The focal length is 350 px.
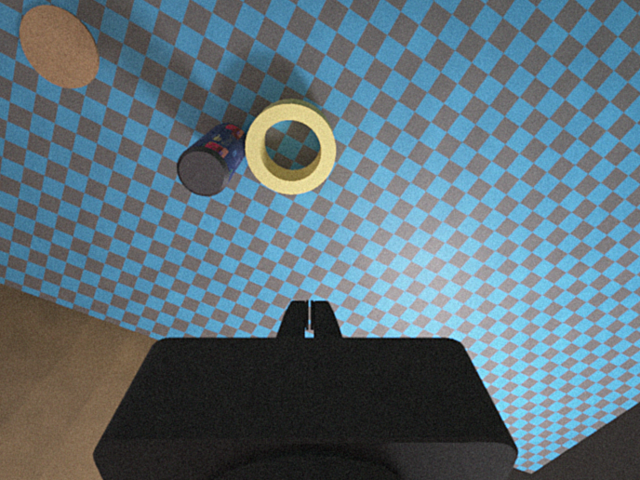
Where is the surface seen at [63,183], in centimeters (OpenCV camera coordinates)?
(-36.4, -8.0, 49.4)

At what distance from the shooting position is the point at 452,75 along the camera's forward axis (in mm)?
438

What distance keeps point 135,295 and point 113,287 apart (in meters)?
0.035

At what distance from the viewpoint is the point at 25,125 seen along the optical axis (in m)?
0.455

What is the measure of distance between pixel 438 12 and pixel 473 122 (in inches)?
5.49

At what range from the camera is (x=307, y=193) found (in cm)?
50.9

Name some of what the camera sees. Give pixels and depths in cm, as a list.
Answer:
- can (212, 160): 34.7 cm
- coaster (60, 46): 41.0 cm

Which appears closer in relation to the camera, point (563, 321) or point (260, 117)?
point (260, 117)

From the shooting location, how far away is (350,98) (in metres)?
0.447

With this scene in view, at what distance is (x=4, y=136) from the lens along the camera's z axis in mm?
461

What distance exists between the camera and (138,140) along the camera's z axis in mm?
467

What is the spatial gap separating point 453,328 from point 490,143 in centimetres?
33.5

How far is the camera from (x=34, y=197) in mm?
503

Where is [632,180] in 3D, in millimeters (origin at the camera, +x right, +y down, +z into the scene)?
(452, -86, 509)

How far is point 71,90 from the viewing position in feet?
1.431

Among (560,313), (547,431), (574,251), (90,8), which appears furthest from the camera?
(547,431)

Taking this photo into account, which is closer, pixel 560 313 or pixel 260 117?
pixel 260 117

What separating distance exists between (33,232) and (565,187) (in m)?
0.795
